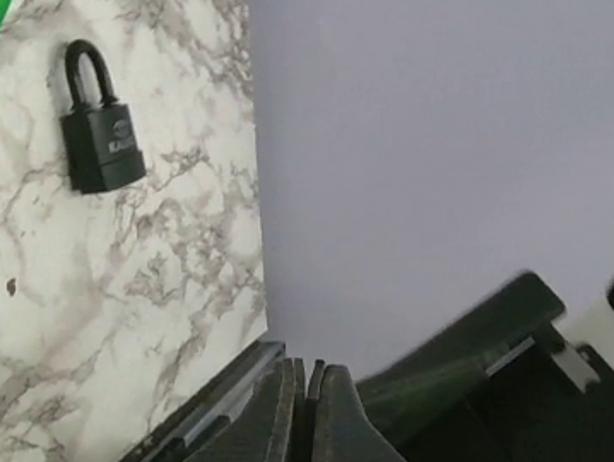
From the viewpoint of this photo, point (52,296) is 39.5 centimeters away.
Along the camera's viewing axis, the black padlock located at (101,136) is 41.4 centimeters out.
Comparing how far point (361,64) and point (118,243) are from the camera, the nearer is point (118,243).
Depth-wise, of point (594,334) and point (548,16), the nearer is point (594,334).
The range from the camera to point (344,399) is 11.4 centimeters.
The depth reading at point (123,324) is 47.7 centimeters.
